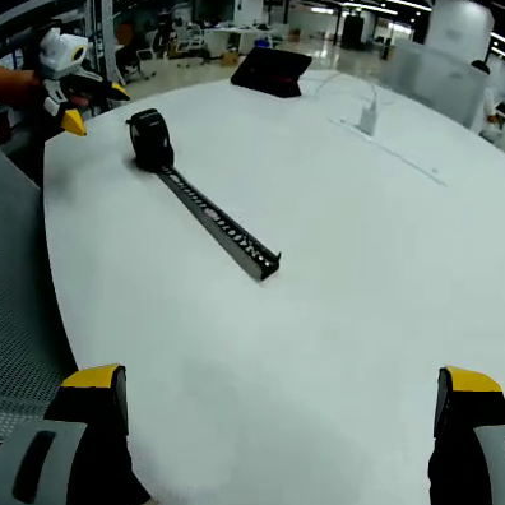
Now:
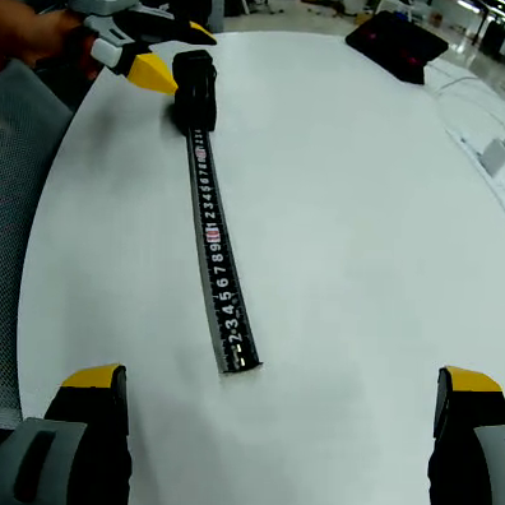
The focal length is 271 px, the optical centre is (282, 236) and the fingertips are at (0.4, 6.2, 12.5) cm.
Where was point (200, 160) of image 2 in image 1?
[179, 184]
